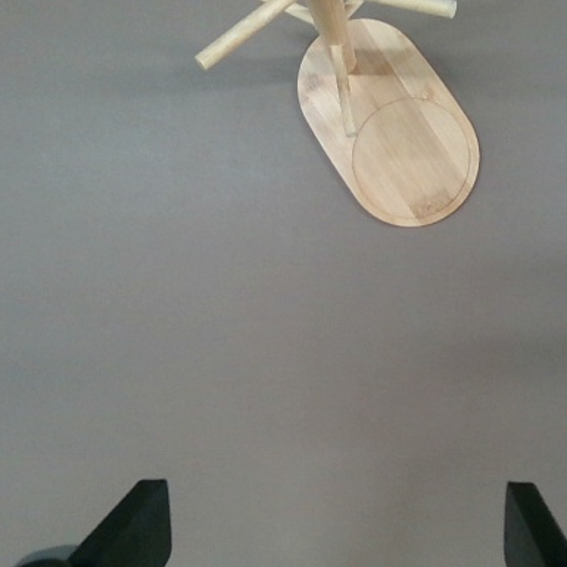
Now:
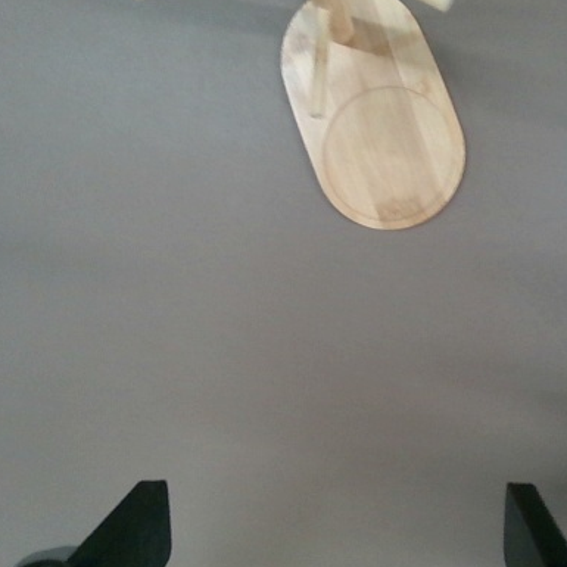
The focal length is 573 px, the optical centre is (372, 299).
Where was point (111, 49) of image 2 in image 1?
[150, 128]
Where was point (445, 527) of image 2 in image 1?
[541, 486]
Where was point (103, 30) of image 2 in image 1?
[141, 113]
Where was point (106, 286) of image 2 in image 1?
[188, 335]
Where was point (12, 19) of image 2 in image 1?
[63, 124]
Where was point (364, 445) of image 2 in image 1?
[449, 426]
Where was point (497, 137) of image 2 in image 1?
[502, 120]
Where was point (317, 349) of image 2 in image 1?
[386, 348]
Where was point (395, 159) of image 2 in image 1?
[418, 161]
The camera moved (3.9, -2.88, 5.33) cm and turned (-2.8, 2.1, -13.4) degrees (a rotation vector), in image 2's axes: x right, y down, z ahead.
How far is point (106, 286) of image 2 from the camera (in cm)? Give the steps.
Match in image 1: (188, 335)
Lens distortion: small
Corrected for the turn = (188, 335) rotated by (2.8, -2.1, 13.4) degrees = (165, 261)
Parallax in x = 165 − 106 = 59 px
Pixels from centre = 165 − 372 = -207 px
Depth = (focal length × move right − pixels from centre × move ahead) / parallax = (573 × 3.9 − (-207) × 5.33) / 59 = (2234.7 − (-1103.31)) / 59 = 3338.01 / 59 = 56.6 cm
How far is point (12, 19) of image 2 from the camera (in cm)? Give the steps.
Match in image 1: (63, 124)
Lens distortion: small
Corrected for the turn = (63, 124) rotated by (2.8, -2.1, 13.4) degrees = (84, 17)
Parallax in x = 84 − 12 = 72 px
Pixels from centre = 84 − 372 = -288 px
Depth = (focal length × move right − pixels from centre × move ahead) / parallax = (573 × 3.9 − (-288) × 5.33) / 72 = (2234.7 − (-1535.04)) / 72 = 3769.74 / 72 = 52.4 cm
